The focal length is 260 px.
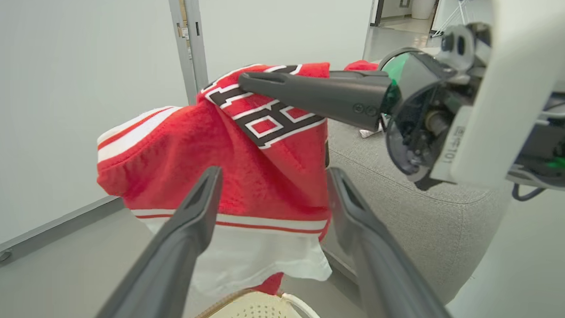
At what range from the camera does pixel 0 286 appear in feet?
1.835

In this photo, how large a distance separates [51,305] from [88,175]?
0.317m

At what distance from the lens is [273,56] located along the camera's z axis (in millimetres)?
974

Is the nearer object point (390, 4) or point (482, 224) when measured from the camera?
point (482, 224)

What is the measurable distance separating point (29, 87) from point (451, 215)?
828mm

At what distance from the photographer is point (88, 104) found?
60.4 centimetres

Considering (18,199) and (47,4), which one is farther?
(18,199)

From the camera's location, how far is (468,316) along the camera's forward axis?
567 mm

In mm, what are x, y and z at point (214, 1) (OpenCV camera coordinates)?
(-193, -451, 731)

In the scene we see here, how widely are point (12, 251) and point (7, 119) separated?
1.307ft

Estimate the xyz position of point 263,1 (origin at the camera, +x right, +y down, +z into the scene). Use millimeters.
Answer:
(-61, -515, 847)

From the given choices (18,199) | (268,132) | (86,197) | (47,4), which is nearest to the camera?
(268,132)

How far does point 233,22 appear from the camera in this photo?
801 mm

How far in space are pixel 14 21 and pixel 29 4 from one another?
44 millimetres

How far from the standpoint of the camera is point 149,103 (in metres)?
0.711

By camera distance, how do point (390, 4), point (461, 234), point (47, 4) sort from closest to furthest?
point (461, 234) < point (47, 4) < point (390, 4)

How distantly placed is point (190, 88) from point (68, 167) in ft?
1.287

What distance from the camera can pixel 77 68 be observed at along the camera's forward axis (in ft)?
1.839

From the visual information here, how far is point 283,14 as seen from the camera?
3.039 feet

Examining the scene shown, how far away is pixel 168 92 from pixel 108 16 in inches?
9.16

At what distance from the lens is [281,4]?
90.5 centimetres

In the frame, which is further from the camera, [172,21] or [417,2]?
[417,2]

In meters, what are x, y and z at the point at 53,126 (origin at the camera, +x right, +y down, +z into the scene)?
(-0.532, -0.076, 0.566)
